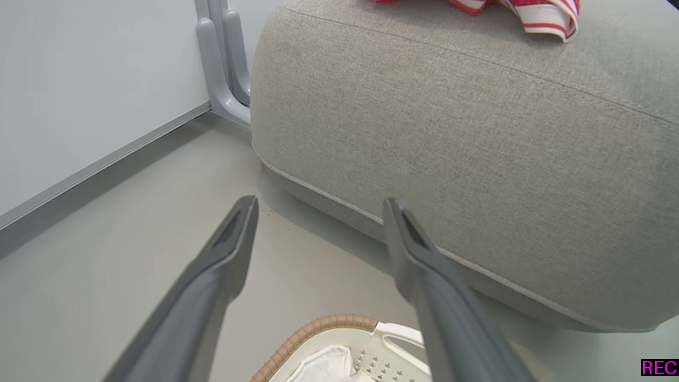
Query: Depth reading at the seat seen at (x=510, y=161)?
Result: around 292 millimetres
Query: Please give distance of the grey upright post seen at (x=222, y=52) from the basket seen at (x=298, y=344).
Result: around 555 millimetres
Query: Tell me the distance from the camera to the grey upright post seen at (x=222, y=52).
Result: around 594 millimetres
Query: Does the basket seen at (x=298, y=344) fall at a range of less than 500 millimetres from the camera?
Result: yes
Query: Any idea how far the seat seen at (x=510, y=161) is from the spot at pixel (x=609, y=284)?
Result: around 151 millimetres
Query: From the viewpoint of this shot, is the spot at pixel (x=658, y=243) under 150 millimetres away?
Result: no
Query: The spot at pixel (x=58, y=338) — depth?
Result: around 330 millimetres
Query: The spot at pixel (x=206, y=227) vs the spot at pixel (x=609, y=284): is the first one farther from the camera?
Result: yes
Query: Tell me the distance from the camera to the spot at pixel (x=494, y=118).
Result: around 286 millimetres
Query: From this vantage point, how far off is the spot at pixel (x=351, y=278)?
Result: around 449 millimetres
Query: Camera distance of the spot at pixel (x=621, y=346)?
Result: around 431 millimetres
